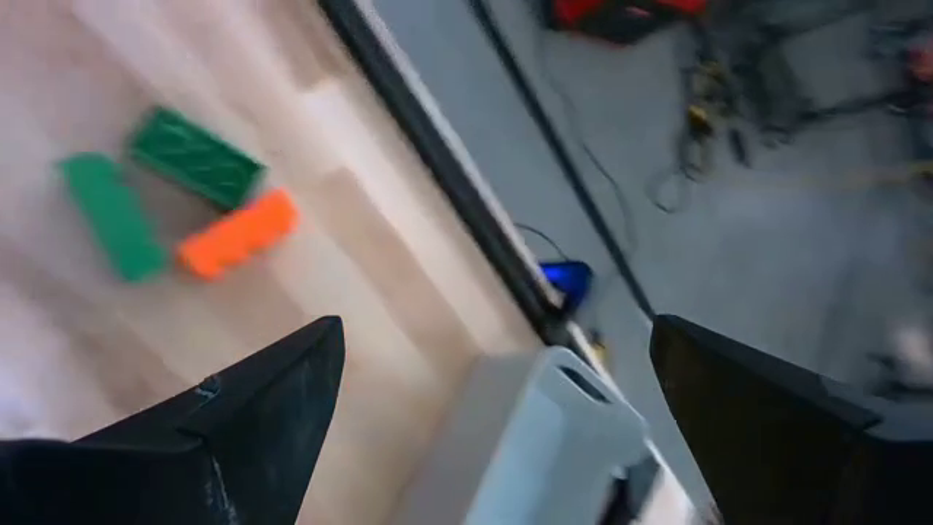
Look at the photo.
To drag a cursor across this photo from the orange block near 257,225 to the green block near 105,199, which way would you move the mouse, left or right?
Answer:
left
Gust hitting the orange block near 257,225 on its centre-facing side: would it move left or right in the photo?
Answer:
left
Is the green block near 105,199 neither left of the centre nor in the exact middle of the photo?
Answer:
no
